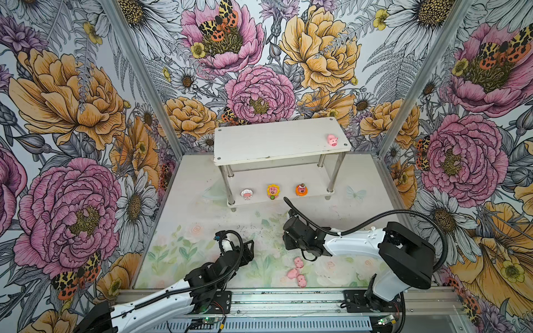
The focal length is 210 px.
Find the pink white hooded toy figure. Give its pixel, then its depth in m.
(246, 193), 0.909 m
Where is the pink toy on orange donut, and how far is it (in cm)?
(301, 190), 93.5 cm
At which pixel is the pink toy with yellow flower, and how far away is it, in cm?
(273, 190), 93.1 cm
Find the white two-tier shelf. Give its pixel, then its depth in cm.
(301, 159), 121.1 cm
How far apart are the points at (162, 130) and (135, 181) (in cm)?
33.1
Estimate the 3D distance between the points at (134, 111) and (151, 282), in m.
0.675
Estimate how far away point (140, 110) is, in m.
0.896
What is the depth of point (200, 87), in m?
0.958
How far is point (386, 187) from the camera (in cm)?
111.1
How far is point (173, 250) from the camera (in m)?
0.870
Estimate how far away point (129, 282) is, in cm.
82.4
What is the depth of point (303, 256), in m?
0.760
